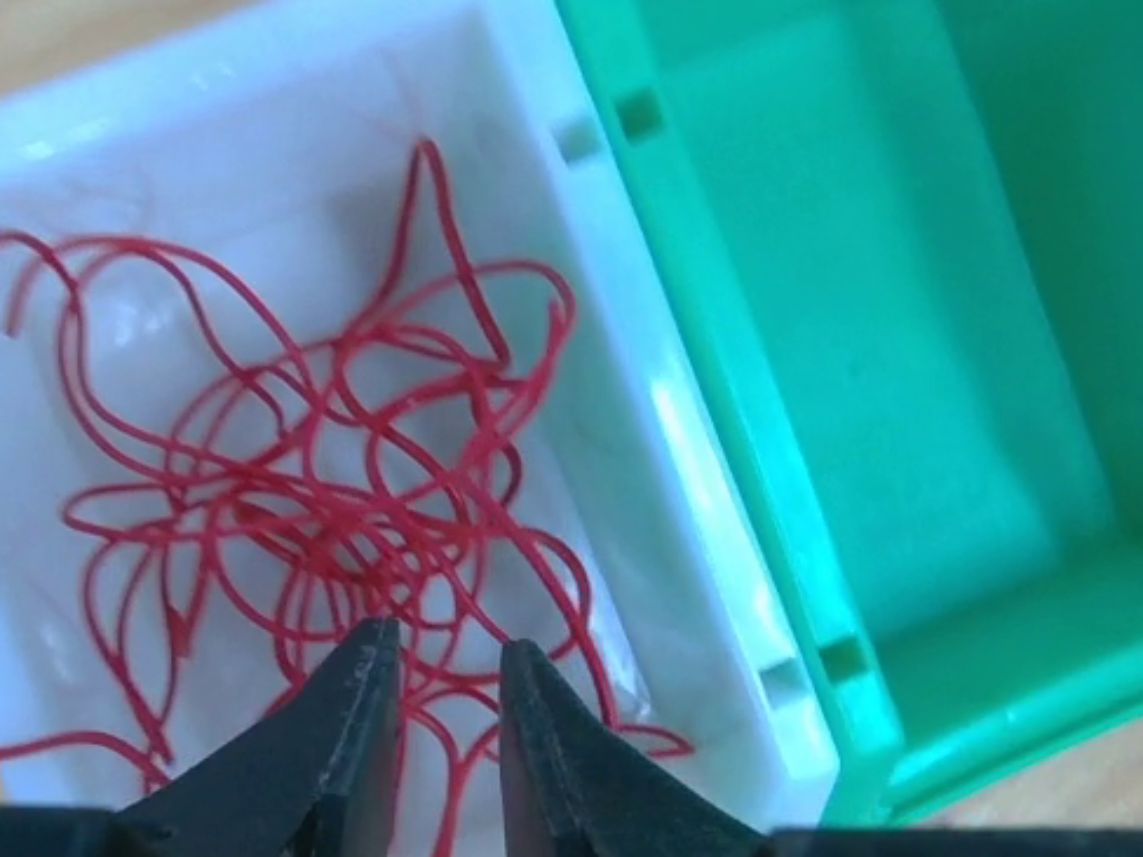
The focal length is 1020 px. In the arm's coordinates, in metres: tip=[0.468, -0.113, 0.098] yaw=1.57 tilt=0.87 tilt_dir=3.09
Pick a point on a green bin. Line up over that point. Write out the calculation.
Green bin: at (1017, 186)
Where the gripper would land: (431, 610)
Offset right in the picture ≈ 0.133 m
Offset up in the picture ≈ 0.098 m
Picture right, in the arm's axes = (cos(yaw), sin(yaw)) = (cos(1.57), sin(1.57)) = (0.001, 1.000)
Picture up, in the arm's axes = (-sin(yaw), cos(yaw)) = (-1.000, 0.001)
Move = offset right * picture right + offset up * picture up = 0.133 * (0.001, 1.000) + 0.098 * (-1.000, 0.001) = (-0.098, 0.133) m
Target = tip + move = (0.468, -0.113) + (-0.098, 0.133) = (0.370, 0.020) m
Length of the move = sqrt((-0.098)^2 + 0.133^2) = 0.165 m
Lined up to begin with (within 0.02 m)? 0.165 >= 0.02, so no
